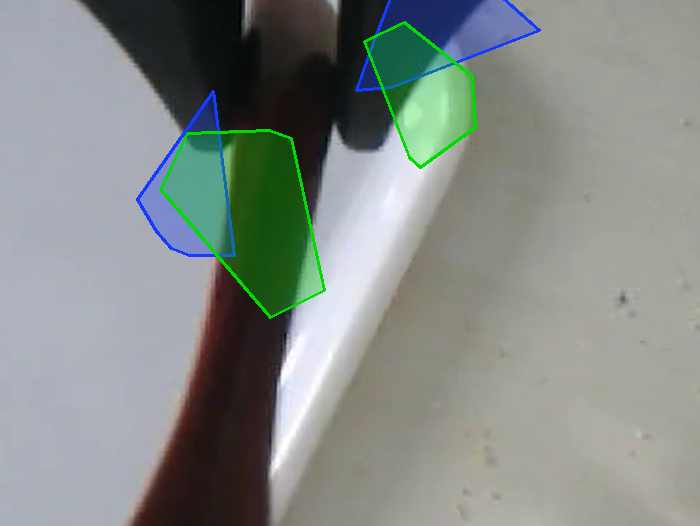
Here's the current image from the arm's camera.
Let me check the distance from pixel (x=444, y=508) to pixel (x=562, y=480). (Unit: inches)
1.2

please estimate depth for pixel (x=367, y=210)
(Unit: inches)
8.9

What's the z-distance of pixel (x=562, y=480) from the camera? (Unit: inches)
9.2

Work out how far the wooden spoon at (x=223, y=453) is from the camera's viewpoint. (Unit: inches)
3.4

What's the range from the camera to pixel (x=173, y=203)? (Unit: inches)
8.8

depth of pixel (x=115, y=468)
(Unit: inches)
8.5

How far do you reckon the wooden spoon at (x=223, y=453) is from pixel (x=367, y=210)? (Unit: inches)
5.7

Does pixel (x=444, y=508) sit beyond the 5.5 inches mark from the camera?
Yes.

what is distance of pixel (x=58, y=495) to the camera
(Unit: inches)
8.4

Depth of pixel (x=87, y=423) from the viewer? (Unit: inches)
8.5

